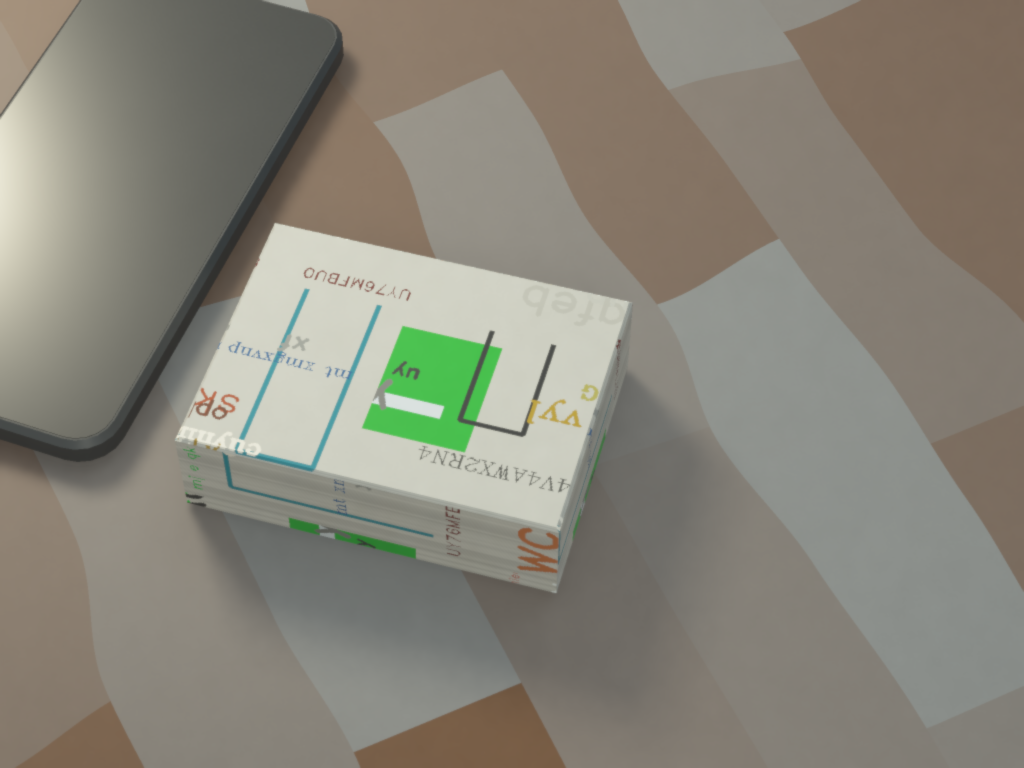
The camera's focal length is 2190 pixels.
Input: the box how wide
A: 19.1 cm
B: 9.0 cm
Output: B
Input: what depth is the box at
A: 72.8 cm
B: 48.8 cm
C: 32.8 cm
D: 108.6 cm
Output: B
